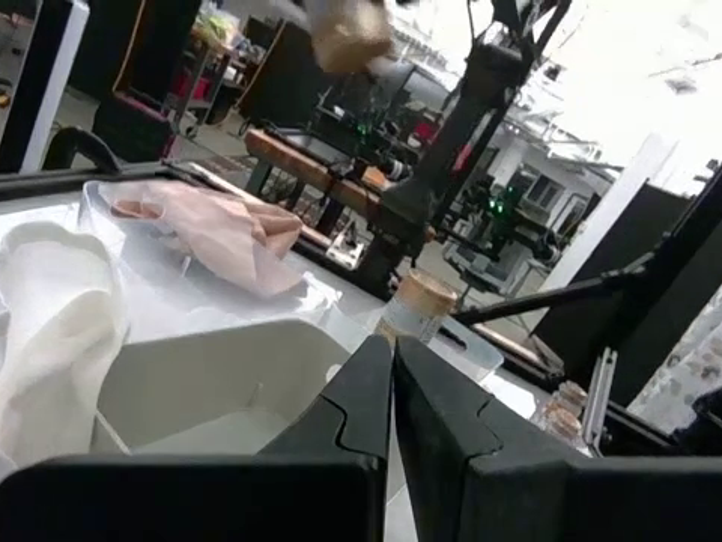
What's the camera depth reading for pixel 706,380 (meters)? Tell me briefly. Answer: Around 2.58 meters.
Find the difference in distance from the camera, pixel 113,104 versus pixel 56,157. Answer in meters. Tell me briefly. Answer: Just about 2.82 meters.
Find the depth of pixel 340,252. Answer in meters. Tell me briefly. Answer: 0.82 meters or so.
